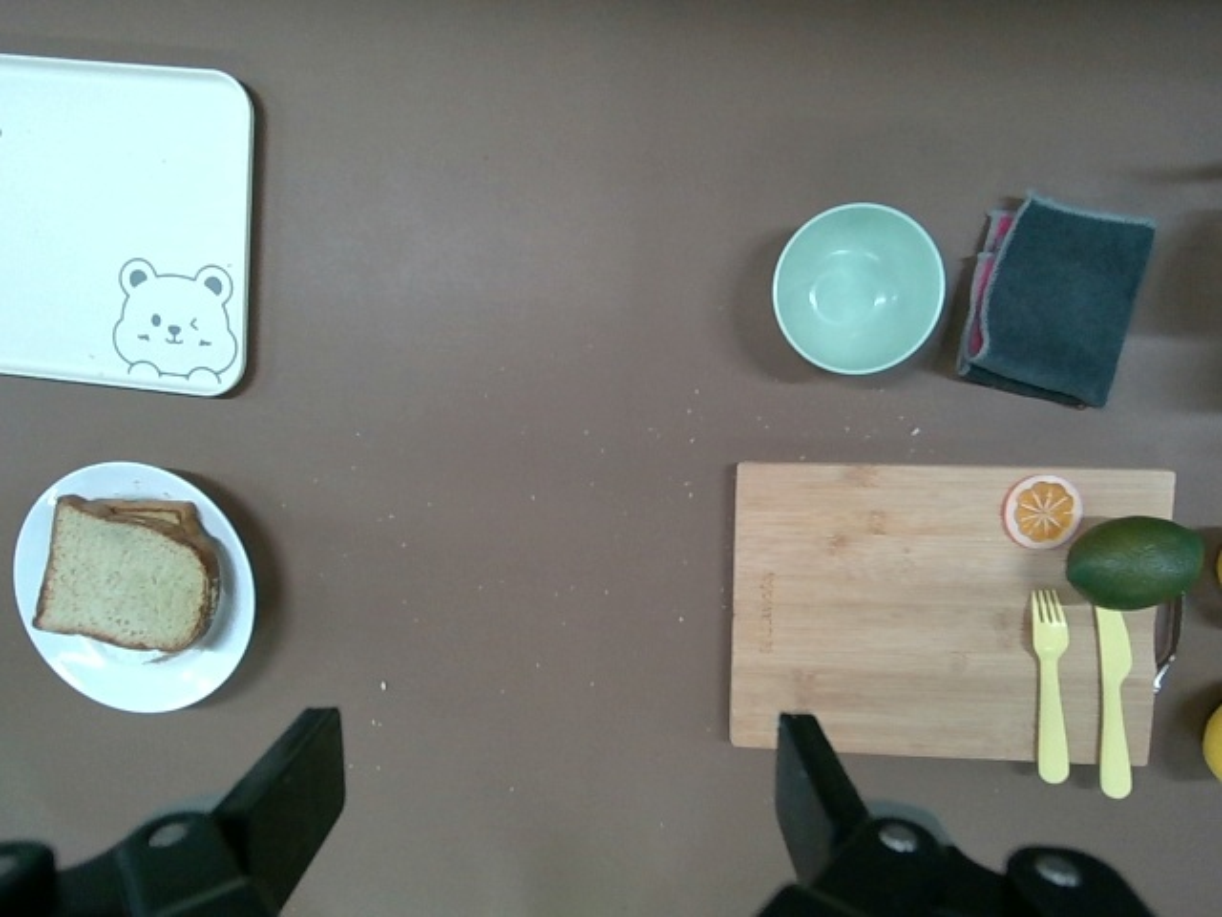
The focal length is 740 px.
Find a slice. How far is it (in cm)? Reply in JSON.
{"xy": [1041, 511], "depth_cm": 56.3}
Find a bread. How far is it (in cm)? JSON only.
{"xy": [134, 568], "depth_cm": 60.7}
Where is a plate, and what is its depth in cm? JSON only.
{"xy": [125, 679], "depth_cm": 66.0}
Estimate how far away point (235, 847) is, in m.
0.111
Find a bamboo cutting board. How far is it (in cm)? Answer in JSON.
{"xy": [884, 583], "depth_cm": 58.5}
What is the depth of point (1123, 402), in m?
0.564
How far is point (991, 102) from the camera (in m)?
0.550
